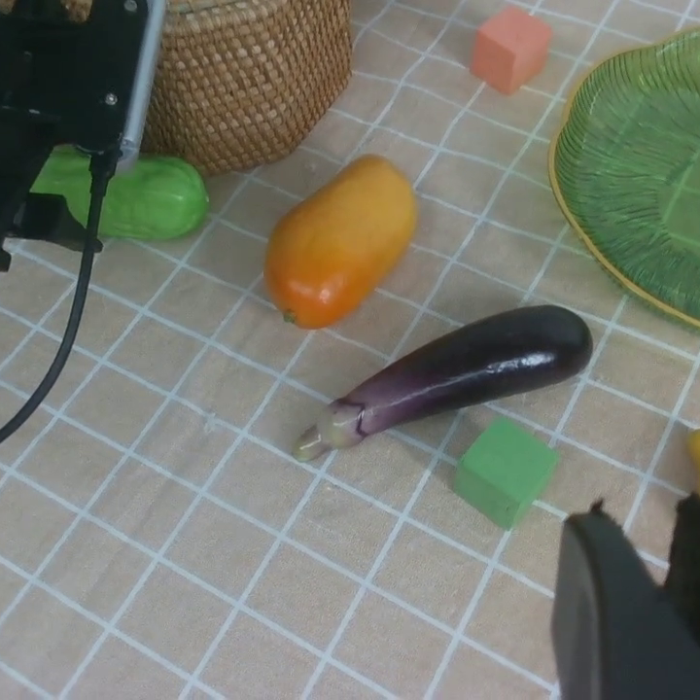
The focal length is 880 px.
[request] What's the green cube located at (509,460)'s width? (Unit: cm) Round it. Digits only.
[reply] 4
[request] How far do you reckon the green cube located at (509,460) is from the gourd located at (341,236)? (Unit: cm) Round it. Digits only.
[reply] 15
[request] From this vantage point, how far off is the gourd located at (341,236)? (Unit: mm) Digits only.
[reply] 479
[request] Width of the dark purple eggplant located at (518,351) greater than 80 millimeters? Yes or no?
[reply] no
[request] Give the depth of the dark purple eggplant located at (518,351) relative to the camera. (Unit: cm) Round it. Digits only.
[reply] 45
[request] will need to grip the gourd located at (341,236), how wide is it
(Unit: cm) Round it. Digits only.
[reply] 6
